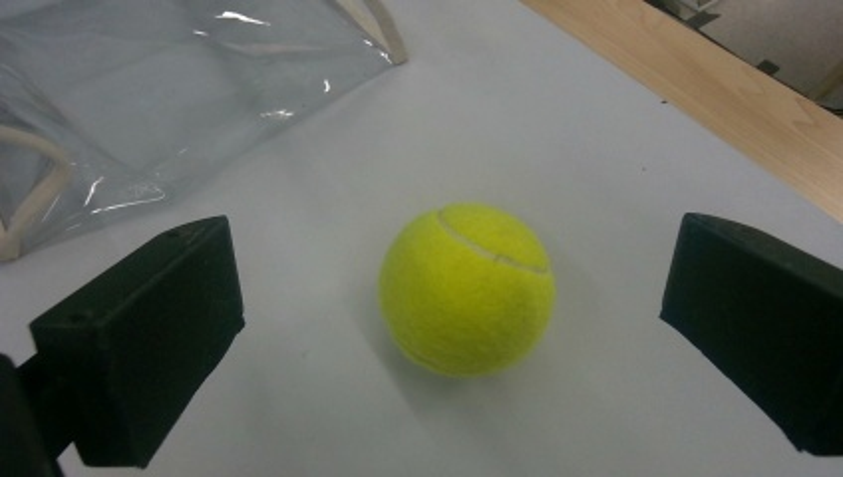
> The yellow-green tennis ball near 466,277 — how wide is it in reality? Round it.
approximately 6 centimetres
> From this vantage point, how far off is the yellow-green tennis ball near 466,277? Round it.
approximately 14 centimetres
